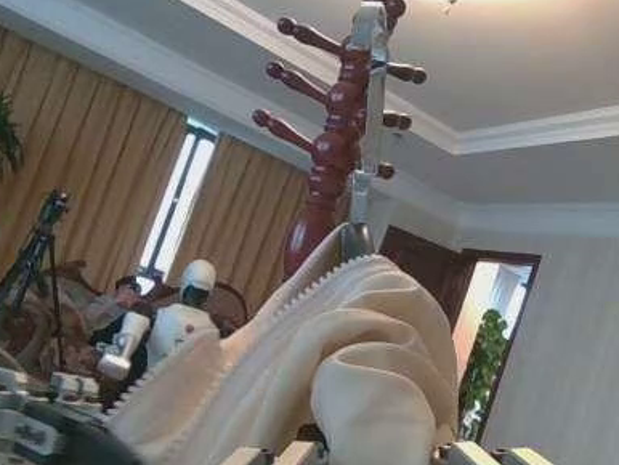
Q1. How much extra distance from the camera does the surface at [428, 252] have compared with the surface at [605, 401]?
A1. 1.58 m

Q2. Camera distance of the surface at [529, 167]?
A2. 4.11 m

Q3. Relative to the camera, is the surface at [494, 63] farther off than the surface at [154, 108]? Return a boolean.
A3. false

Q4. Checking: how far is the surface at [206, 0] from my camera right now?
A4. 3.61 m

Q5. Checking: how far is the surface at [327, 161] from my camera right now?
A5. 1.09 m

